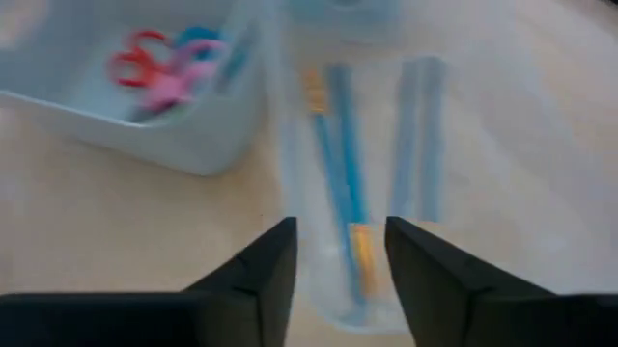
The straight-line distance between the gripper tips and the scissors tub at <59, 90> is 28.8 centimetres.
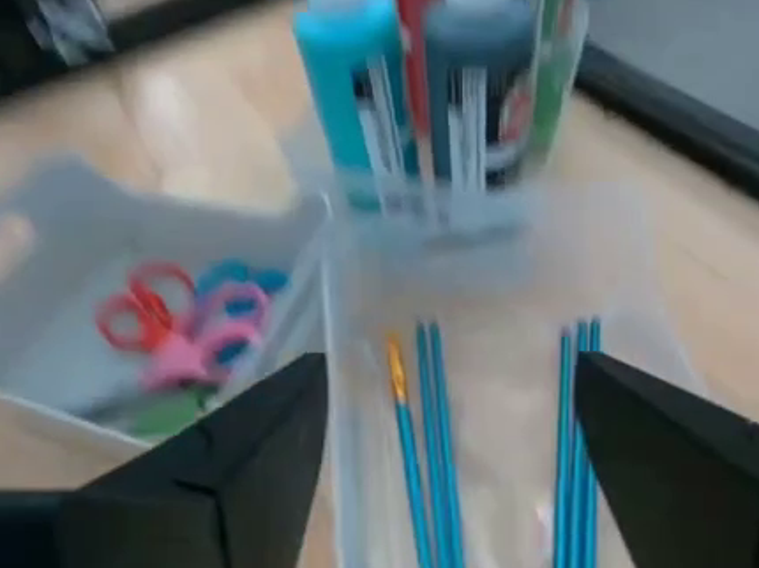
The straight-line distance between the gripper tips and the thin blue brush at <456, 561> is 15.5 centimetres.
